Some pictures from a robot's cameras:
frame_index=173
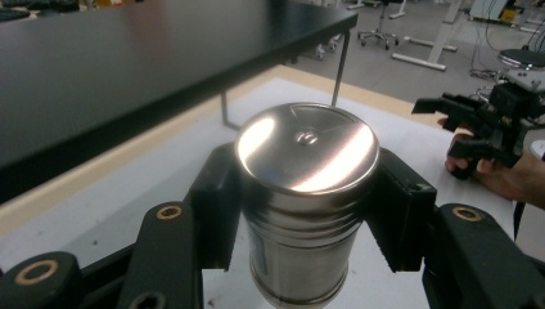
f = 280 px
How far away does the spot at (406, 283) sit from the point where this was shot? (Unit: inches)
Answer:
Maybe 11.7 inches.
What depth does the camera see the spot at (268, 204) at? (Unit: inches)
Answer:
Around 2.4 inches.
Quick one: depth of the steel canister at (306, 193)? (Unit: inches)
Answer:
Close to 2.3 inches.
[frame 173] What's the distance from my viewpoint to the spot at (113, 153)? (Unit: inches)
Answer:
It's 17.5 inches away.
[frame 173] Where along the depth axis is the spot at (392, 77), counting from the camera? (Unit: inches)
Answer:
Approximately 94.7 inches.
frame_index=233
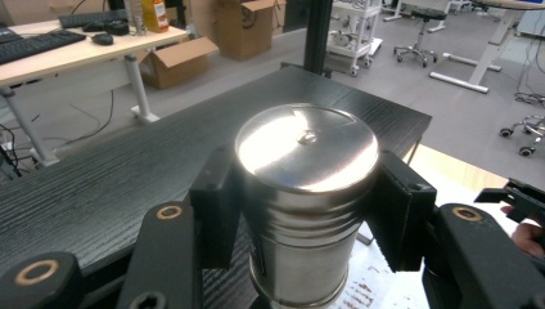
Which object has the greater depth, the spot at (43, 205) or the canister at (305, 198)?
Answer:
The farther one is the spot at (43, 205).
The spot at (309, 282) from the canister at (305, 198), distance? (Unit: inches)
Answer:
roughly 1.5 inches
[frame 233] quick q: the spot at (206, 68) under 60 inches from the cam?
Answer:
no
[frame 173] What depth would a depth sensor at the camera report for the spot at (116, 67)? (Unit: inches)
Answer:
About 6.6 inches from the camera.
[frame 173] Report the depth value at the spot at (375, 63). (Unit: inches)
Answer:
It's roughly 104.4 inches from the lens.
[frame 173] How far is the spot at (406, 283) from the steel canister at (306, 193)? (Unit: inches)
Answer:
I'd say 12.0 inches.
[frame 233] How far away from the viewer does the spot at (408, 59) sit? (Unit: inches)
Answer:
That's 119.0 inches.
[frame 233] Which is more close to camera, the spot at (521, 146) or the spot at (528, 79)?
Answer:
The spot at (521, 146) sits closer.
